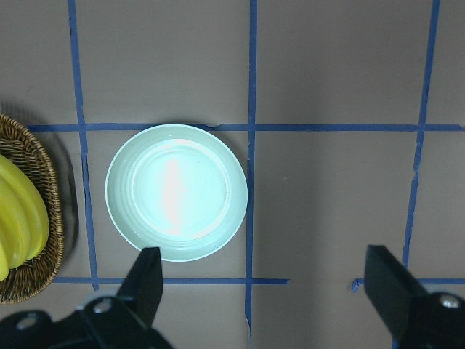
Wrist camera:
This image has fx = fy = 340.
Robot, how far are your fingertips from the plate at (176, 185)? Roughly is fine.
about 341 millimeters

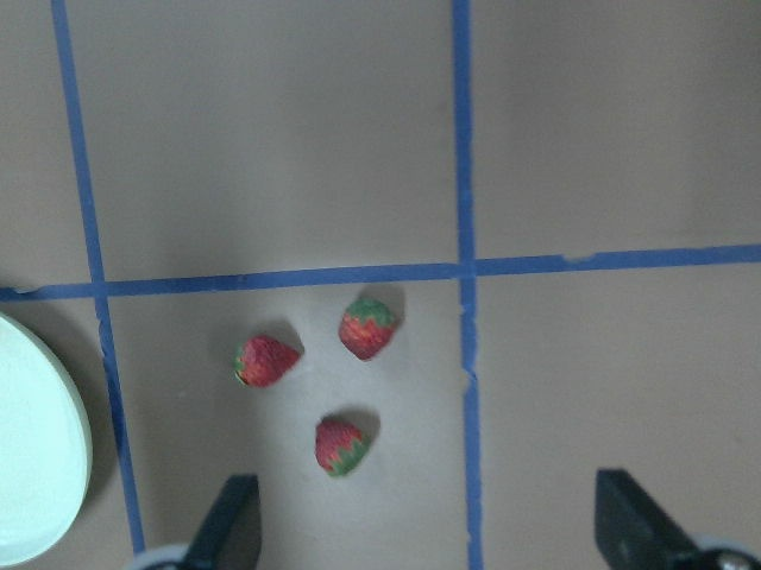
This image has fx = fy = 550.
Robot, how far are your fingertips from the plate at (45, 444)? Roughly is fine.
about 333 millimeters

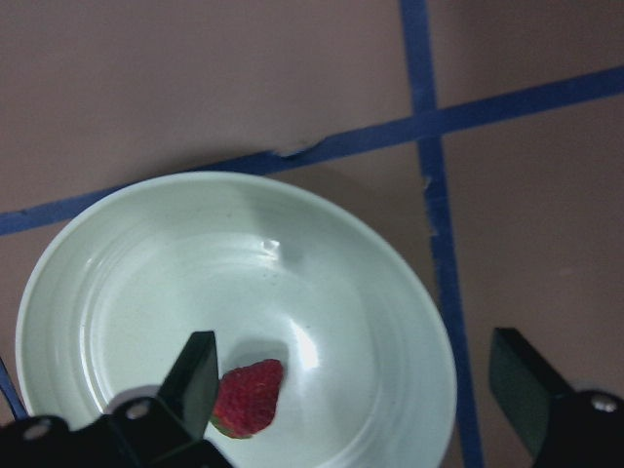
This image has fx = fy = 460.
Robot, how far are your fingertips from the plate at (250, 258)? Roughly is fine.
about 63 millimeters

